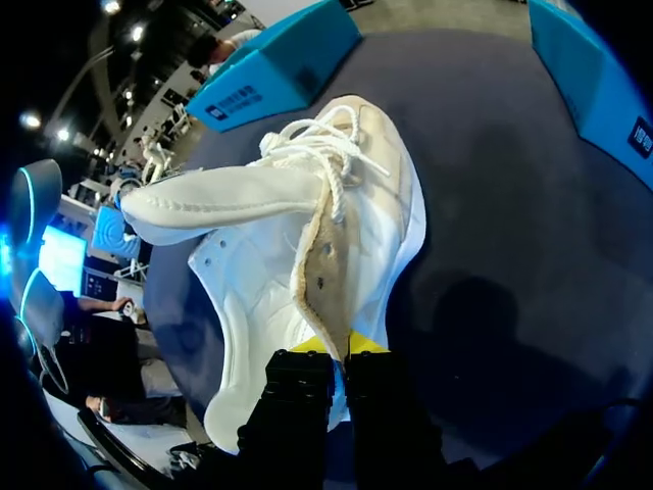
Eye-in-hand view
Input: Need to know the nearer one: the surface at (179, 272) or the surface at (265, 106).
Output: the surface at (265, 106)
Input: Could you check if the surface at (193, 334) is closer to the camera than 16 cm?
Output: no
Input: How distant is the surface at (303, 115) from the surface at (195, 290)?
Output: 36.3 cm
